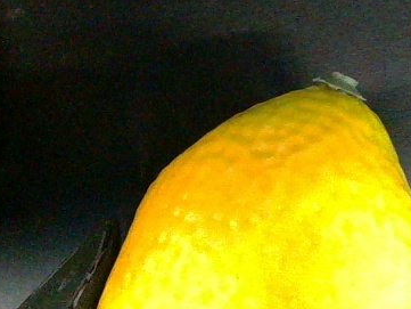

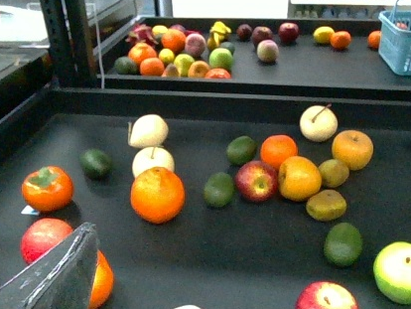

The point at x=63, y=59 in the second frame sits 106 cm from the camera.
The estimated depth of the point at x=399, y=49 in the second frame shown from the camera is 138 cm.
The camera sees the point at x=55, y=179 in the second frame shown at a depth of 74 cm.
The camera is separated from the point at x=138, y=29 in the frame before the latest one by 12 cm.
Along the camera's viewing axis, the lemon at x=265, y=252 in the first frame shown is 6 cm out.
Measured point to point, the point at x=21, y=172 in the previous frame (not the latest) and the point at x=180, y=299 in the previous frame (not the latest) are 8 cm apart.
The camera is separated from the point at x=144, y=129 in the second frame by 91 cm.
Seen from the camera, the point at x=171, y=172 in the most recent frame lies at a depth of 73 cm.
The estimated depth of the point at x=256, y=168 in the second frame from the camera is 75 cm.
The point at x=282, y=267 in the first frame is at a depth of 6 cm.
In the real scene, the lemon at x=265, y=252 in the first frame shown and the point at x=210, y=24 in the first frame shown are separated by 7 cm, point to point.
